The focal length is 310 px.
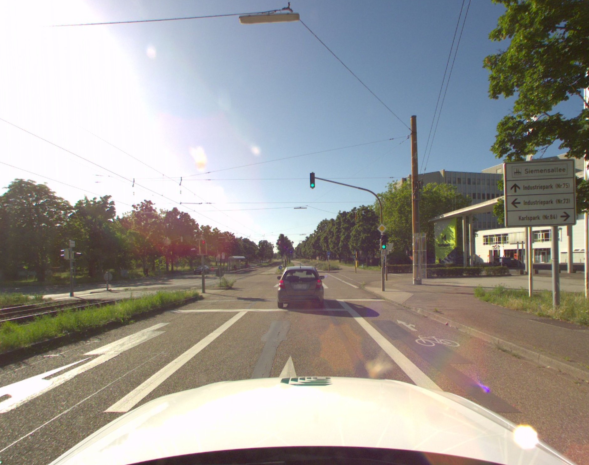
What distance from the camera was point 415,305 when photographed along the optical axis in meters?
10.4

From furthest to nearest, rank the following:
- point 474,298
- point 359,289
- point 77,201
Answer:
point 77,201 > point 359,289 > point 474,298

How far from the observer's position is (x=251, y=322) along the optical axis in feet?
26.9

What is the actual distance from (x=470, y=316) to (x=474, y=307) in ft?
6.72

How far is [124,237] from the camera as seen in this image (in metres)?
46.7

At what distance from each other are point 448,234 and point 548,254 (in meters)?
31.3

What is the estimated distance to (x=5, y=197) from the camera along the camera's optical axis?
37.3 metres

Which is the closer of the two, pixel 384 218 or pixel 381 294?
pixel 381 294

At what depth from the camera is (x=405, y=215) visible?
53.0 metres

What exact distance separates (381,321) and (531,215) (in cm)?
511

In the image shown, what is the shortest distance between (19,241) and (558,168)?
45916 millimetres

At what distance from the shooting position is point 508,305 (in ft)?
31.4

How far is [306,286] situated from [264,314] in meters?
1.80

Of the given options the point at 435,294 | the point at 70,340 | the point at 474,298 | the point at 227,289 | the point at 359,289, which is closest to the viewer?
the point at 70,340

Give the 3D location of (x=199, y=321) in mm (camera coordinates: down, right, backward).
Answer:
(2482, -2677, -8509)

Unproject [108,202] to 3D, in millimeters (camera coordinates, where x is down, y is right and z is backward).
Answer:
(-4014, -26376, -44719)

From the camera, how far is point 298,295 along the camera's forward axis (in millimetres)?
10205

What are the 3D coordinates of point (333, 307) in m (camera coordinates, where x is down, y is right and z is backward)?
(2.71, 1.45, -10.88)

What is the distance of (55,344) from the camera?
19.5ft

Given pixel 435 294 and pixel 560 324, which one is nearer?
pixel 560 324

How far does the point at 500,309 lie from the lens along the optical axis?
8853 mm

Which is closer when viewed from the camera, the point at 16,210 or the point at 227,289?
the point at 227,289

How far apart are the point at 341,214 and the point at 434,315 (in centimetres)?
6972
